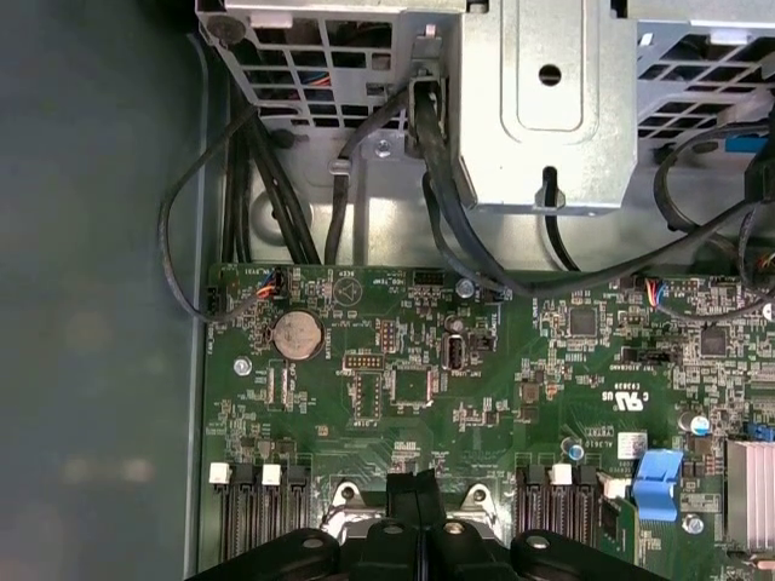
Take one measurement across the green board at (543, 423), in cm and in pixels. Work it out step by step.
Physical size: about 23.2 cm
Edge pixels: (204, 416), (742, 428)
Apparent size = sqrt((742 - 204)^2 + (428 - 416)^2) = 538 px
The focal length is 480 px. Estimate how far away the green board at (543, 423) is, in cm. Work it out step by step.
Distance from the camera = focal length * physical size / apparent size = 480 * 23.2 / 538 = 20.7 cm
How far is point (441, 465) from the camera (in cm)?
20.4
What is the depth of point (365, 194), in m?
0.224
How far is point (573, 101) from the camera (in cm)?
12.8
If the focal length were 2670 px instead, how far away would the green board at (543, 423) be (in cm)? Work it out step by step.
Distance from the camera = focal length * physical size / apparent size = 2670 * 23.2 / 538 = 115.1 cm
